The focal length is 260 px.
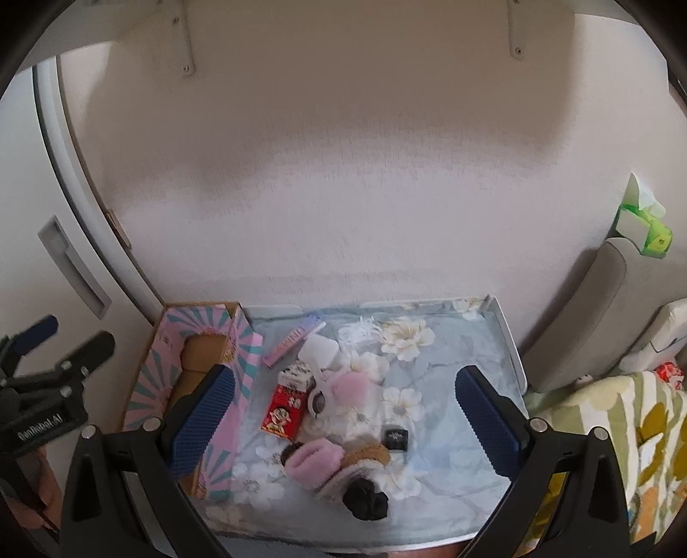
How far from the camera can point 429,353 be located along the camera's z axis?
434mm

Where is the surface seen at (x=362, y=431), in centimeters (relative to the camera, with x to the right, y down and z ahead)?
(3.2, 21.4, 35.4)

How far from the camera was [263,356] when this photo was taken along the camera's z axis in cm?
45.9

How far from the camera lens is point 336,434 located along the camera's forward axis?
1.162 feet

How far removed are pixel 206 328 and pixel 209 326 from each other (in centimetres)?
1.2

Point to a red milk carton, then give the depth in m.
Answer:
(285, 406), 0.385 m

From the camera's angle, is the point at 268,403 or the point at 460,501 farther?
the point at 268,403

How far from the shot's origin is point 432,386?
1.279 ft

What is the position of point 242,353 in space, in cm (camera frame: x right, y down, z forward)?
(-17.1, 11.3, 42.7)

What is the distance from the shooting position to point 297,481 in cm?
30.4

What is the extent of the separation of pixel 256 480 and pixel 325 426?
0.474 ft

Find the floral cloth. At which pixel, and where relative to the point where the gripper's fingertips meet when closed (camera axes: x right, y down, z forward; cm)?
(442, 356), offset (17.4, 8.1, 29.6)

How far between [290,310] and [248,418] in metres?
0.22

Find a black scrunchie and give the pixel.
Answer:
(365, 500)

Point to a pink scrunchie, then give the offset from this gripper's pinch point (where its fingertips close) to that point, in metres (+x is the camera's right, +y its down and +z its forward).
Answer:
[315,465], offset (-0.037, 0.214, 0.183)

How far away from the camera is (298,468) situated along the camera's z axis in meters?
0.31

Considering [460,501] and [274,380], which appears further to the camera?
[274,380]

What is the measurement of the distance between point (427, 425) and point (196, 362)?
44.1 cm

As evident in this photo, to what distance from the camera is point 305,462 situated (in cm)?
31.6

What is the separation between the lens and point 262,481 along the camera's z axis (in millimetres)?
312
